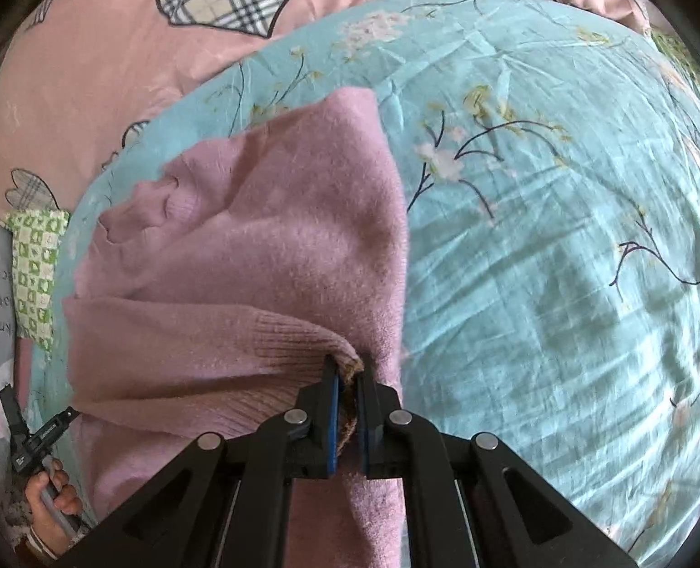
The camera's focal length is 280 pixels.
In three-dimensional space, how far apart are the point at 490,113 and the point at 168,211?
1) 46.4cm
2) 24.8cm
2) 24.8cm
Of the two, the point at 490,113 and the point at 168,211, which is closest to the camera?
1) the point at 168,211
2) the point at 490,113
2) the point at 490,113
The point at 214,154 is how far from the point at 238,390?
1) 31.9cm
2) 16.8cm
2) 16.8cm
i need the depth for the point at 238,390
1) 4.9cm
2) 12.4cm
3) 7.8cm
2) 12.4cm
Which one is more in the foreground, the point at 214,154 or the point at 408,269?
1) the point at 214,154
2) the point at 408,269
2) the point at 408,269
